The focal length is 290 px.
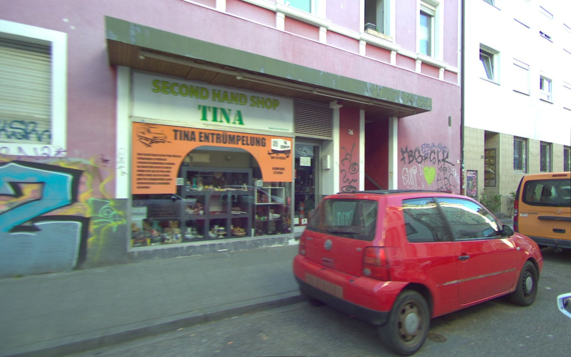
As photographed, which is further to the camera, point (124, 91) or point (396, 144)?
point (396, 144)

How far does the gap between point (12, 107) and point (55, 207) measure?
156 cm

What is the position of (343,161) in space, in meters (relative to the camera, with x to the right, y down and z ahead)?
(1.41, -0.46, 7.33)

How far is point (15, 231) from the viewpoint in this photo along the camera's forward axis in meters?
4.23

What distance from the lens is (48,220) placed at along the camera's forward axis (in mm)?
4420

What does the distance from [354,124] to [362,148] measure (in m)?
1.83

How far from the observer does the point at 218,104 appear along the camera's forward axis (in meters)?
5.76

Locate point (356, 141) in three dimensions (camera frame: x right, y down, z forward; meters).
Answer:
(1.76, -0.95, 7.50)

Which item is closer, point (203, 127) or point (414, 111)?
point (203, 127)

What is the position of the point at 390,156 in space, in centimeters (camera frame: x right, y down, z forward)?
(289, -64, 821)

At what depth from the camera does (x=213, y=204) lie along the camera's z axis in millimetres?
6163

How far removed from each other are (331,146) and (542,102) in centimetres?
1267

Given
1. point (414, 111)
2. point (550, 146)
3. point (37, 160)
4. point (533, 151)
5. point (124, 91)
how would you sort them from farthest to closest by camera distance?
point (550, 146) → point (533, 151) → point (414, 111) → point (124, 91) → point (37, 160)

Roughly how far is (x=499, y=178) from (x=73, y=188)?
1352cm

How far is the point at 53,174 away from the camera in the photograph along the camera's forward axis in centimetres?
442

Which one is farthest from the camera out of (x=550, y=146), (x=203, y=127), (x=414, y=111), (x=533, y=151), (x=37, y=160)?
(x=550, y=146)

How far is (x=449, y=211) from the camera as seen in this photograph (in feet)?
11.4

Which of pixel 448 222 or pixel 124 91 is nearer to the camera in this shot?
pixel 448 222

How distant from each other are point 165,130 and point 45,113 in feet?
5.67

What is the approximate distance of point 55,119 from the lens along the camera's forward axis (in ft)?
14.5

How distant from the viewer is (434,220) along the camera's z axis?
3168 mm

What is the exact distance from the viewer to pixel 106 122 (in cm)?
476

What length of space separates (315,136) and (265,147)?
1.38m
